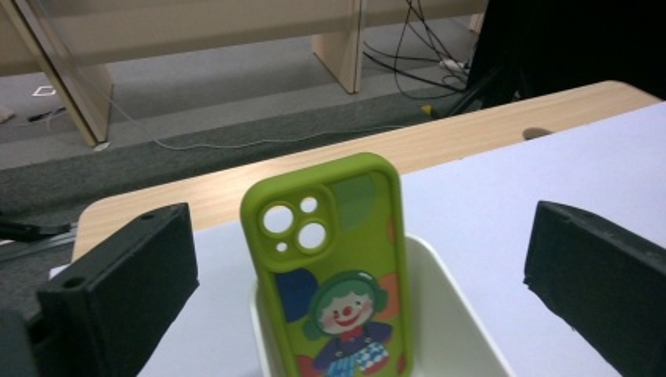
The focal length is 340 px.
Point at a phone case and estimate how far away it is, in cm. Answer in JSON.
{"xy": [322, 211], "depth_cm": 15.3}
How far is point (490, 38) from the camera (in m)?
1.284
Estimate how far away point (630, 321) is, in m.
0.065
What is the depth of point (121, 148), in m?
1.447
